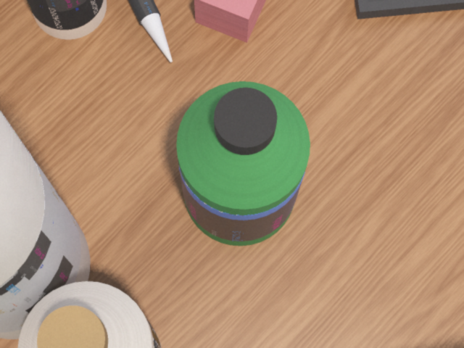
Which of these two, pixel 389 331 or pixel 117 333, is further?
pixel 389 331

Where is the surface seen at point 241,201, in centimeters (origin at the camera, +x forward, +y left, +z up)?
(48.0, -0.5, -1.4)

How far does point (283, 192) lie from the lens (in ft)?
1.585

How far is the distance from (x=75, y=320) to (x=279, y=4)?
284 millimetres

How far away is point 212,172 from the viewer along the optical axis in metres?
0.474

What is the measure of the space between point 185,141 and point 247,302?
13.1 cm

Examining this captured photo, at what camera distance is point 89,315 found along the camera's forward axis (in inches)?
16.61

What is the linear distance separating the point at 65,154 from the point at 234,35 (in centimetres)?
13.1

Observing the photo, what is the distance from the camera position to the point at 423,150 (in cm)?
59.6

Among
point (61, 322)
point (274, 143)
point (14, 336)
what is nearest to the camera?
point (61, 322)

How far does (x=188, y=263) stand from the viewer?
22.66 inches

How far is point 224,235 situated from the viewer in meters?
0.553

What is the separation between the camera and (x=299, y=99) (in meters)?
0.604

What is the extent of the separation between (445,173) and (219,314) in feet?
0.543

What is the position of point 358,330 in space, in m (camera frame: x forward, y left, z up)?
(0.566, -0.075, -0.093)

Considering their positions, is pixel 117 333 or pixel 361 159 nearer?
pixel 117 333

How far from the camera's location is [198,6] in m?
0.591

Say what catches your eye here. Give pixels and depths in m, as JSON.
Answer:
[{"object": "bottle", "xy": [241, 161], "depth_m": 0.464}]
